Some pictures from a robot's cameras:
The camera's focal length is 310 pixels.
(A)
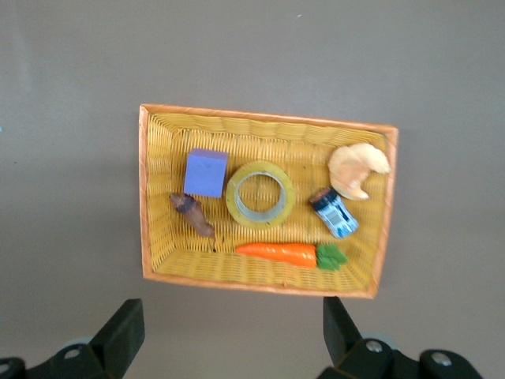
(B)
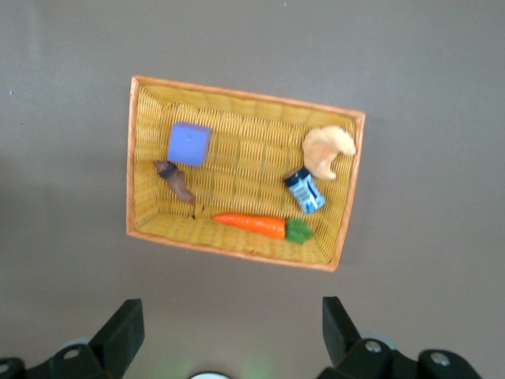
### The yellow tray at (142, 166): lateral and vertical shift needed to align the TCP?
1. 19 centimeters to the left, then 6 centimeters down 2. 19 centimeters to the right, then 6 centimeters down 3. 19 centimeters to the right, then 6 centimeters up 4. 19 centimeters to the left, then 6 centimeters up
4

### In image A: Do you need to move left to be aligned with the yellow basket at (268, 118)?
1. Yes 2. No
2

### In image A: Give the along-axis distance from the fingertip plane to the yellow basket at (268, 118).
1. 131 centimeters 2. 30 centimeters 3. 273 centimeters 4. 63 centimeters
2

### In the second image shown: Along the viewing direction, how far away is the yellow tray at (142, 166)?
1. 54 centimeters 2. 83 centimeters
1

